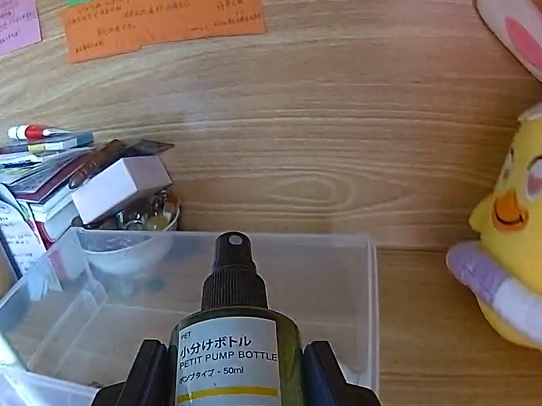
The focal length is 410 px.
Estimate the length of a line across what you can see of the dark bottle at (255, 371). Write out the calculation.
Real size ≈ 3.3 cm
Opposite edges: (173, 371), (301, 371)
Size in pixels = 301 − 173 = 128 px
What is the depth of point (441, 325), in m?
0.292
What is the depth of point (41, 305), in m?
0.308
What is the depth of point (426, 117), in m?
0.310
